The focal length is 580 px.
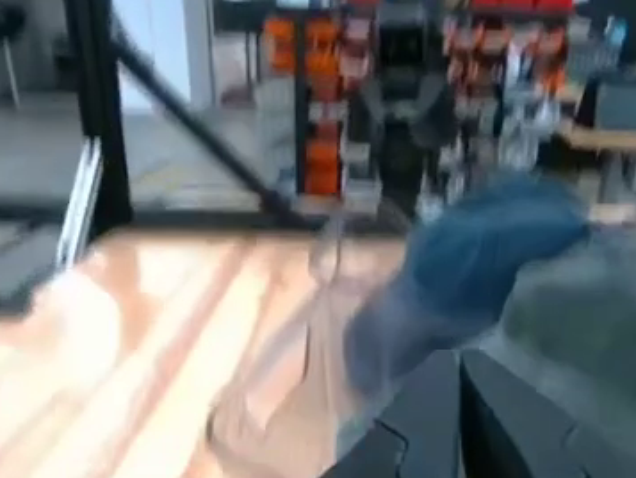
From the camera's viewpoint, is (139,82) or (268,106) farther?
(268,106)

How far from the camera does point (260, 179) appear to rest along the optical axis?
748 mm

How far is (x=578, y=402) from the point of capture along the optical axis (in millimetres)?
156

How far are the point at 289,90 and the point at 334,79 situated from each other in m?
0.239

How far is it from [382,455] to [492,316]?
0.264 meters

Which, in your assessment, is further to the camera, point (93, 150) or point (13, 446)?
point (93, 150)

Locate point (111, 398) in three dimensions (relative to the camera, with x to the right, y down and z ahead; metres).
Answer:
(-0.142, 0.112, 0.416)

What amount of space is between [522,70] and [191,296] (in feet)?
6.259

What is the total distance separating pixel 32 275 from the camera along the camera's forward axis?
2.065ft

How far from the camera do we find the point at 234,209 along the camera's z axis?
2.533 ft

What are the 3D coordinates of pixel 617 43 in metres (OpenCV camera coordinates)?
(2.270, -1.486, 4.178)

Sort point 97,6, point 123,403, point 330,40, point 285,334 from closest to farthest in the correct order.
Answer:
1. point 123,403
2. point 285,334
3. point 97,6
4. point 330,40

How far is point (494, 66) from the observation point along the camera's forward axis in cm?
215.0

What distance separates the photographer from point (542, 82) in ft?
6.915

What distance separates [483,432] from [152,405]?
36.3 centimetres

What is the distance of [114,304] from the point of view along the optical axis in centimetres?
56.3

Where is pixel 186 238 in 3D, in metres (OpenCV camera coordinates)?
(-0.160, 0.000, 0.747)

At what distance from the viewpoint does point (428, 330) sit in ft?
1.117

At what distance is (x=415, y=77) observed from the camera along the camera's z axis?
1.742 feet

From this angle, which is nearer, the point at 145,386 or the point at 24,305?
the point at 145,386

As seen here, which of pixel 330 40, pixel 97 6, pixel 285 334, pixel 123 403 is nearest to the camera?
pixel 123 403

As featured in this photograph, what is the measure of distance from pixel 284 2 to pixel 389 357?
240.6cm

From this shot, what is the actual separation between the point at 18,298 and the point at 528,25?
203.3cm
